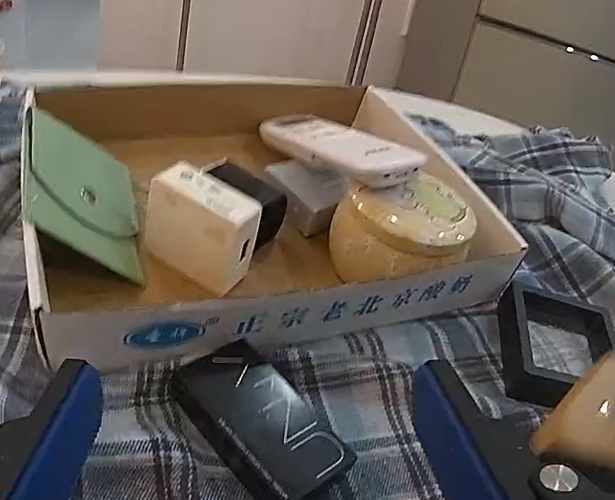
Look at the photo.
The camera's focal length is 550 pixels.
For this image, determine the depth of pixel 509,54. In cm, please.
116.1 cm
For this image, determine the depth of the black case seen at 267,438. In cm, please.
18.3 cm
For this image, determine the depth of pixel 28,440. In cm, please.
8.0 cm
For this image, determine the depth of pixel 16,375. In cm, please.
18.9 cm
